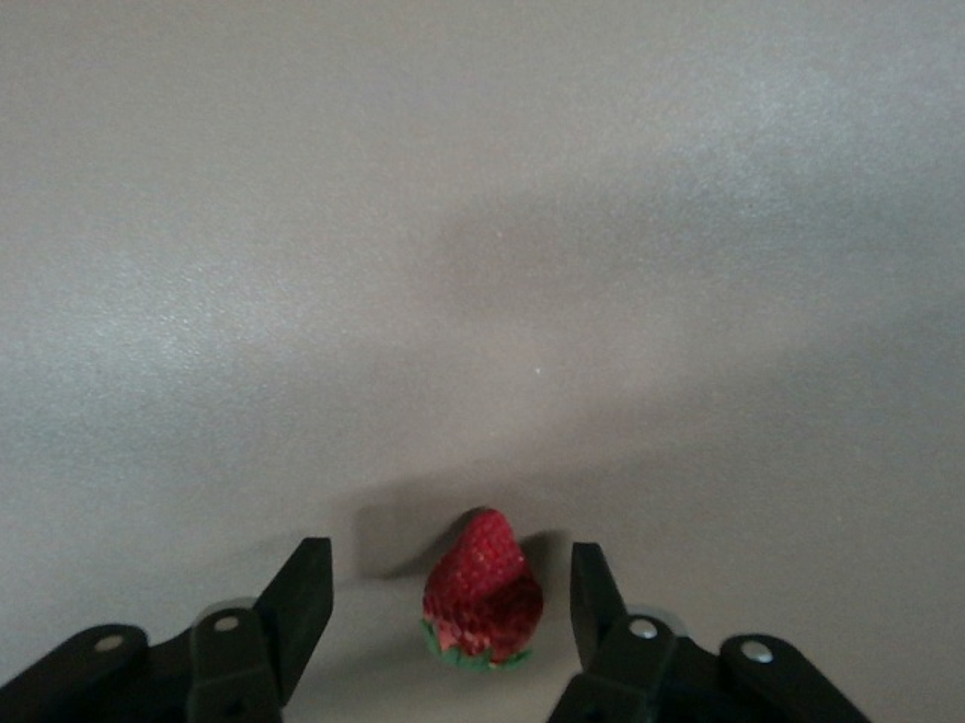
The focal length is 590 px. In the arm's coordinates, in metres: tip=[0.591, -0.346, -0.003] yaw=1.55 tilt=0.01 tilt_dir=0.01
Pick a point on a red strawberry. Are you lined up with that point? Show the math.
Red strawberry: at (483, 591)
Spot straight below the gripper: (450, 588)
Error right in the picture ≈ 0.010 m
Error up in the picture ≈ 0.007 m
Picture right, in the arm's axes = (cos(yaw), sin(yaw)) = (cos(1.55), sin(1.55)) = (0.021, 1.000)
Picture up, in the arm's axes = (-sin(yaw), cos(yaw)) = (-1.000, 0.021)
Move = error right * picture right + error up * picture up = 0.010 * (0.021, 1.000) + 0.007 * (-1.000, 0.021) = (-0.007, 0.010) m
Target = tip + move = (0.591, -0.346) + (-0.007, 0.010) = (0.584, -0.336) m
Length of the move = sqrt((-0.007)^2 + 0.010^2) = 0.012 m
Lined up (within 0.02 m)? 0.012 < 0.02, so yes
